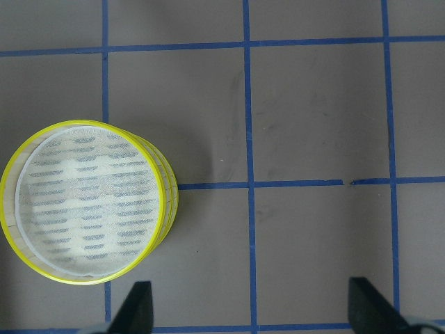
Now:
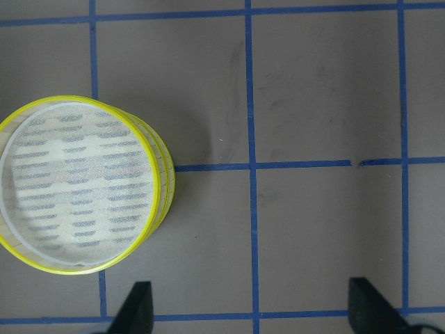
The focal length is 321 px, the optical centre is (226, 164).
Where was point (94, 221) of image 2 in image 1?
[103, 235]
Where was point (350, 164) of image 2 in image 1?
[342, 183]
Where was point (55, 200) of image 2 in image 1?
[68, 215]
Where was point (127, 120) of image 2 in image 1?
[136, 142]
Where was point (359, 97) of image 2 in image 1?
[350, 121]
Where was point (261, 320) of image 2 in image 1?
[258, 332]
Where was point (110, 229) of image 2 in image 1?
[118, 243]
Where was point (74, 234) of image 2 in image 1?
[84, 247]
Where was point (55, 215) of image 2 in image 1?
[67, 229]
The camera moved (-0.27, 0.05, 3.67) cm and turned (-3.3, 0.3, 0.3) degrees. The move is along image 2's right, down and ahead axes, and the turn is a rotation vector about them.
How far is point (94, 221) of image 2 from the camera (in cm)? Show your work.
Match in image 1: (103, 235)
Lens distortion: small
Without the rotation = (103, 235) rotated by (3.3, -0.3, -0.3) degrees = (103, 217)
Parallax in x = 103 - 94 = 9 px, too small to triangulate
Depth by eye ≈ 42.0 cm
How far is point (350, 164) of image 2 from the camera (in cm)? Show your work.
Match in image 1: (342, 183)
Lens distortion: small
Without the rotation = (342, 183) rotated by (3.3, -0.3, -0.3) degrees = (340, 164)
Parallax in x = 340 - 350 = -10 px
Pixels from centre = 340 - 226 = 114 px
Depth = (focal length · move right - pixels from centre · move ahead) / parallax = (321 · (-0.27) - 114 · 3.67) / (-10) = (-86.67 - 418.38) / (-10) = -505.05 / (-10) = 50.5 cm
